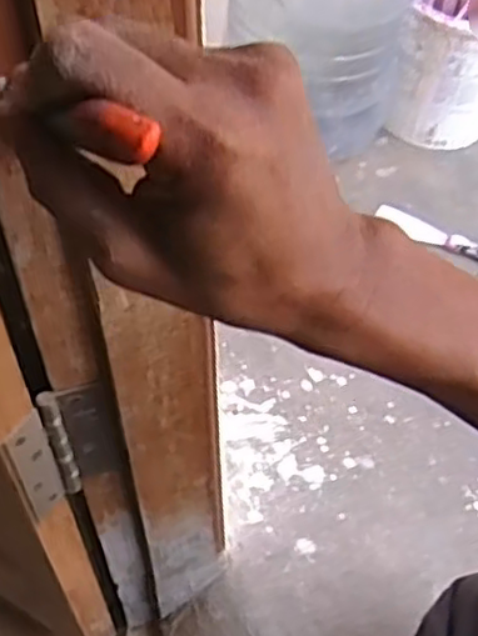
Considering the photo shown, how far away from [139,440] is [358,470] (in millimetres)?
362

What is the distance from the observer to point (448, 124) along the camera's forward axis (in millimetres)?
1157

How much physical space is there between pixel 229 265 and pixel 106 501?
398 millimetres

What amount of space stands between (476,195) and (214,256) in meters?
0.950

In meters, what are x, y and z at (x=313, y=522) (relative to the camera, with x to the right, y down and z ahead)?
(0.074, 0.205, 0.784)

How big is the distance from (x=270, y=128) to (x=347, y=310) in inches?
2.95

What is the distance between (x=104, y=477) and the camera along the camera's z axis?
1.899 feet

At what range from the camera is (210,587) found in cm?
73.6

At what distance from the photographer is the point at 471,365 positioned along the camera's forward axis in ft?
0.937

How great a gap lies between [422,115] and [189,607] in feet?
2.502

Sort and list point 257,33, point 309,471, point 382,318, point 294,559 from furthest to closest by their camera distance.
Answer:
1. point 257,33
2. point 309,471
3. point 294,559
4. point 382,318

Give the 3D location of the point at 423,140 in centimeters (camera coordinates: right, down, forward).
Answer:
(26.5, -25.1, 118.7)

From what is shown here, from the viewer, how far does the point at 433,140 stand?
118.4 centimetres

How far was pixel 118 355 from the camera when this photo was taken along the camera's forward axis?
1.555 ft

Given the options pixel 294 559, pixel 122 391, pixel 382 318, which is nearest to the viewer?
pixel 382 318

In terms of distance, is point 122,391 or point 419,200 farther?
point 419,200

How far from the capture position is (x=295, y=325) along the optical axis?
0.276 metres

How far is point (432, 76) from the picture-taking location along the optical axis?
1125 millimetres

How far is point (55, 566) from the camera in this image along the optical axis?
1.970ft

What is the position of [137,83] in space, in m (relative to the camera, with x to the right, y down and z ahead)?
(-0.026, -0.060, 0.219)

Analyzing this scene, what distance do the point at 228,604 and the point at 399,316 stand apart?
0.519 meters

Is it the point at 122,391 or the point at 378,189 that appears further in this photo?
the point at 378,189

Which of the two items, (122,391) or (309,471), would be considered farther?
(309,471)
